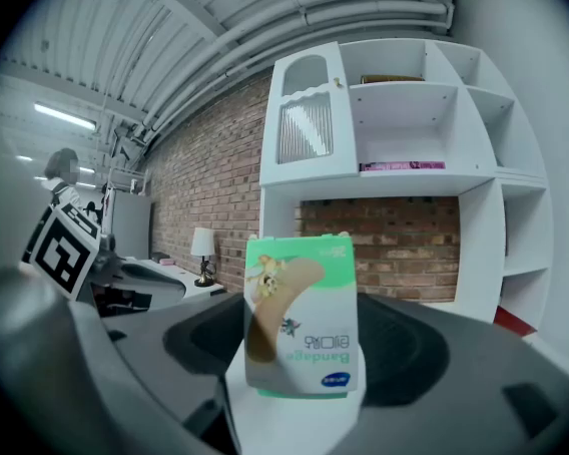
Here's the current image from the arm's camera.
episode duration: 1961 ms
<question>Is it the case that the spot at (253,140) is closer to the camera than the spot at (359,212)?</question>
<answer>No.</answer>
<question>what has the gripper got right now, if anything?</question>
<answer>It appears to be holding a green and white bandage box between its fingers.</answer>
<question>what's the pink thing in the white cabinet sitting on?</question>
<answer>The flat pink item is lying on a shelf of the white cabinet, to the right of the small glazed door.</answer>
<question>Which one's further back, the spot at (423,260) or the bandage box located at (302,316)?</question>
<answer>That's the spot at (423,260).</answer>
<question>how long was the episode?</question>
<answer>1961 ms</answer>
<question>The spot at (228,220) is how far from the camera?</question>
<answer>The spot at (228,220) sits about 99.6 cm away.</answer>
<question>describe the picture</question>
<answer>Wide-angle gripper camera view of a room with a brick wall, a tall white shelving unit, a lamp, and a green and white bandage box held up close between dark gripper fingers.</answer>
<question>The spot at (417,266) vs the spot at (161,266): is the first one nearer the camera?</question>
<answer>Yes.</answer>
